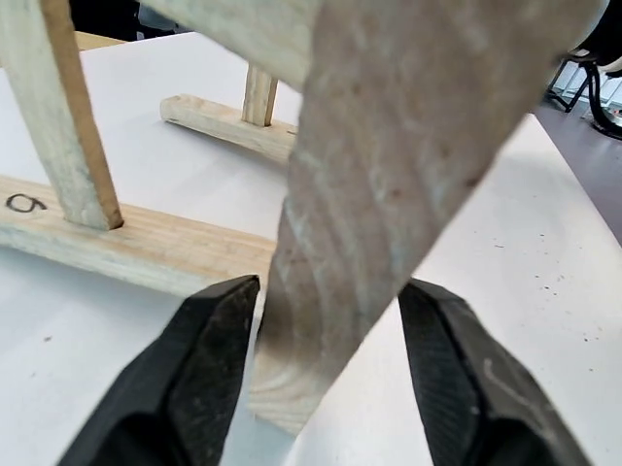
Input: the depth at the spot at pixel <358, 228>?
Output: It's 66mm away.
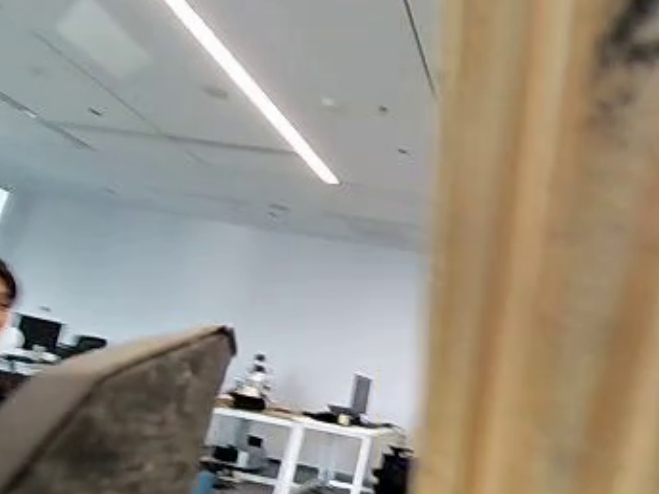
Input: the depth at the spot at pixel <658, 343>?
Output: It's 64mm away.
